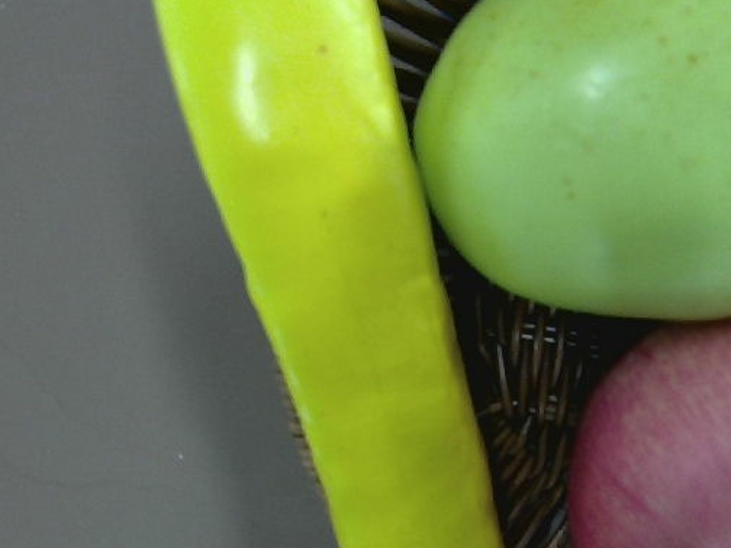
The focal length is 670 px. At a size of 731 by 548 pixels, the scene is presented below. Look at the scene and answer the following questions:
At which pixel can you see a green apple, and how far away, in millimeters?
(622, 132), 95 millimeters

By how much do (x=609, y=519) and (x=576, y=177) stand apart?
0.213 ft

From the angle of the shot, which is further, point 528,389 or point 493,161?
point 528,389

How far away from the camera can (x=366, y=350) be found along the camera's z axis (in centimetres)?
11.9

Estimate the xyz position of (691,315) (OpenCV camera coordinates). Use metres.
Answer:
(0.053, 0.007, 0.110)

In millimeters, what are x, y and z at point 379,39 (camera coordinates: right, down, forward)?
(2, -37, 107)

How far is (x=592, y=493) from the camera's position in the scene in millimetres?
127

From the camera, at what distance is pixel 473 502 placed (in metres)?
0.133

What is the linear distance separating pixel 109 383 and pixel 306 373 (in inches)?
5.17

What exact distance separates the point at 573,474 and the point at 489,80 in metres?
0.081

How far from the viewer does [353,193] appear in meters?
0.110

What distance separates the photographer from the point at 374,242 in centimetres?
11.3

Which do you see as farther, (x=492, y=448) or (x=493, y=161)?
(x=492, y=448)

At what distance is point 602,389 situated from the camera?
134 mm

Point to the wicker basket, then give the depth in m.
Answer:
[521, 364], 0.183 m

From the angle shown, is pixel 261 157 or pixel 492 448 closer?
pixel 261 157

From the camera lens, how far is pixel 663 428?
0.116 m

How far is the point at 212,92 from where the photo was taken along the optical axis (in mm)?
106

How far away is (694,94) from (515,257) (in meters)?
0.035
